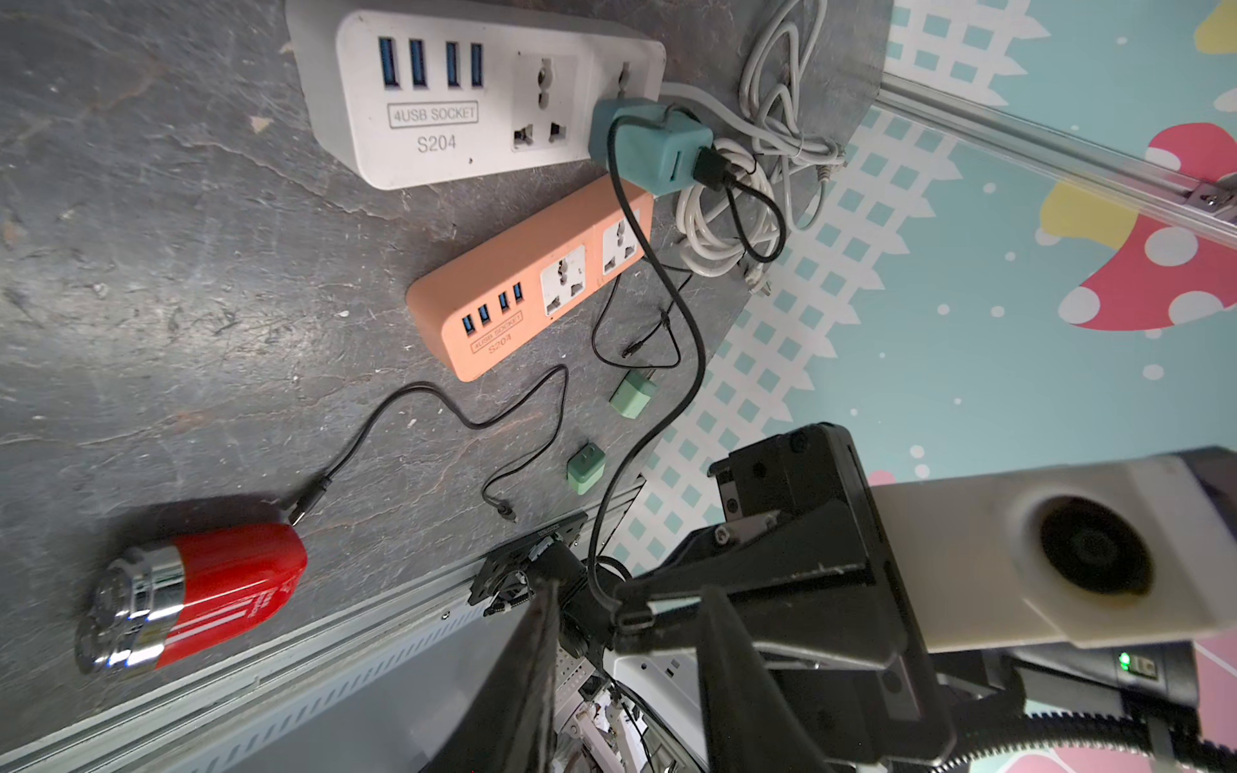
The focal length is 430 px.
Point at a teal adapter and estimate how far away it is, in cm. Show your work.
Pixel: (654, 154)
Edge pixels: (592, 120), (694, 166)
Size in pixels = √((694 - 592)² + (166 - 120)²) = 112 px
Physical size ≈ 5.2 cm
Distance from the camera = focal length × physical size / size in pixels = 430 × 5.2 / 112 = 20.0 cm
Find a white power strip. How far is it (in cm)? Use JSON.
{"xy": [453, 89], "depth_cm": 15.0}
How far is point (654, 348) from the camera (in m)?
0.505
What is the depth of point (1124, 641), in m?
0.097
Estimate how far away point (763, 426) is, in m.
0.745
